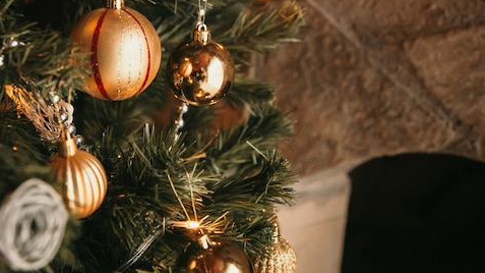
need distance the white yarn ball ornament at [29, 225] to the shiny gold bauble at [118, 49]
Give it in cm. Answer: They're about 17.3 cm apart.
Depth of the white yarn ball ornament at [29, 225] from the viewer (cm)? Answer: Estimated at 58.4 cm.
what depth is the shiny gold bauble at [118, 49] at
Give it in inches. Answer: It's about 27.1 in away.
